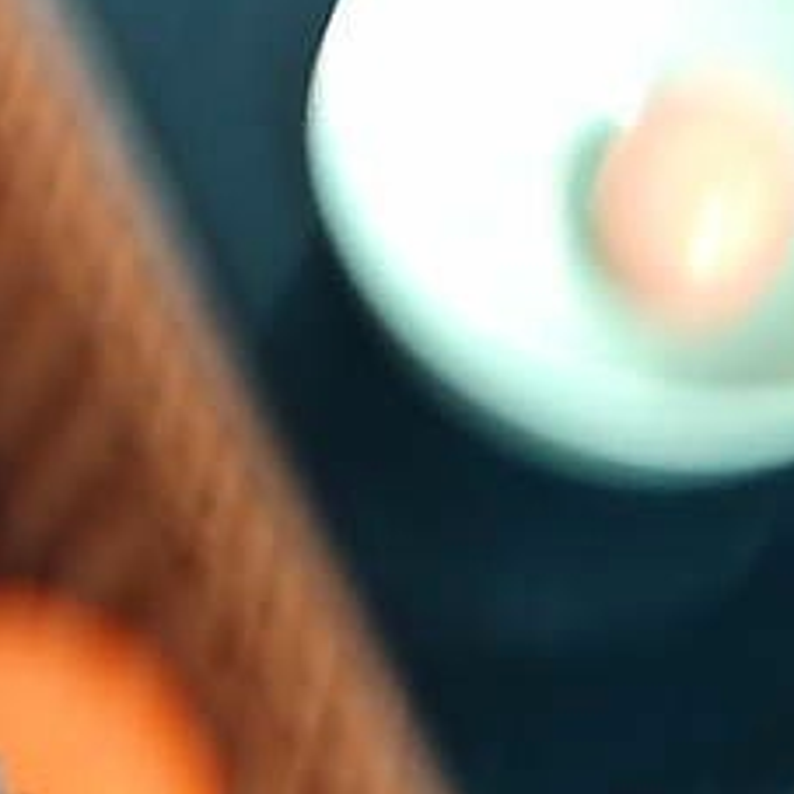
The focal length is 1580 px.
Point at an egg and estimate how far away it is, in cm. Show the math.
Pixel: (701, 190)
Edges: (627, 299), (781, 94)
Apparent size = sqrt((781 - 627)**2 + (299 - 94)**2) = 256 px
Real size ~ 6.1 cm
Depth = focal length * real size / apparent size = 1580 * 6.1 / 256 = 37.6 cm
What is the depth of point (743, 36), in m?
0.364
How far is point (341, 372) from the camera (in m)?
0.338
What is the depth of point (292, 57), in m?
0.370
